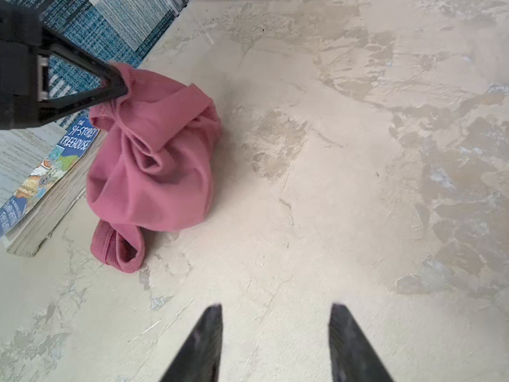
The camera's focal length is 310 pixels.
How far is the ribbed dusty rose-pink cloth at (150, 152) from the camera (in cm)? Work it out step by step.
True size ≈ 20.2 cm
Edge pixels: (135, 270), (161, 75)
Size in the image = √((161 - 135)² + (270 - 75)²) = 197 px
Depth = focal length × true size / size in the image = 310 × 20.2 / 197 = 31.8 cm
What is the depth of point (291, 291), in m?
0.267
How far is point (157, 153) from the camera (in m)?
0.281
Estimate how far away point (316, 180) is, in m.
0.313
